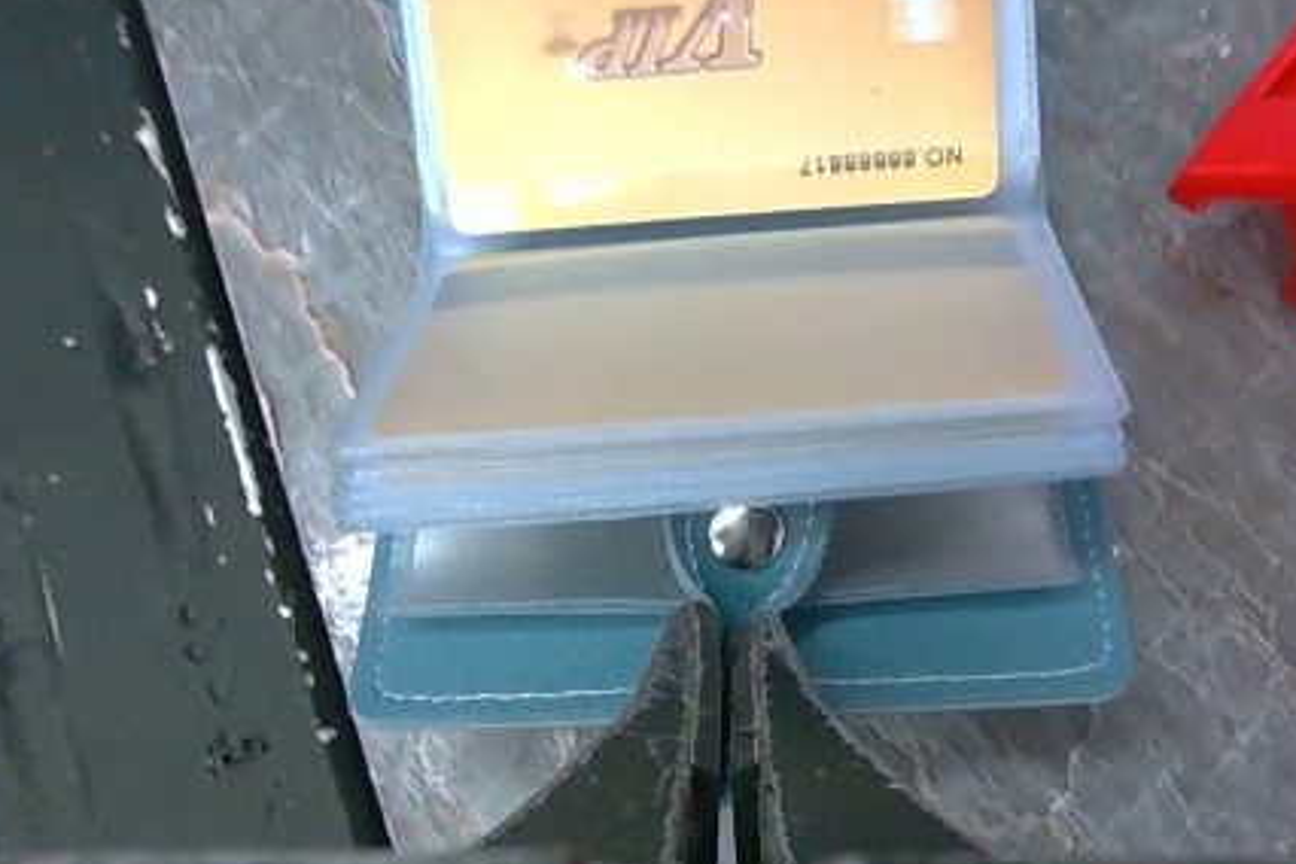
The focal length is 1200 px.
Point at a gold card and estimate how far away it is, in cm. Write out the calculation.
Location: (731, 25)
Edge pixels: (429, 48), (996, 5)
Span in pixels = √((996 - 429)² + (48 - 5)²) = 569 px
True span ≈ 8.5 cm
Distance = focal length · true span / span in pixels = 1200 · 8.5 / 569 = 17.9 cm
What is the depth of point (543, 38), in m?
0.178
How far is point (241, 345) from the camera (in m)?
0.209
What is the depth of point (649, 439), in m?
0.139
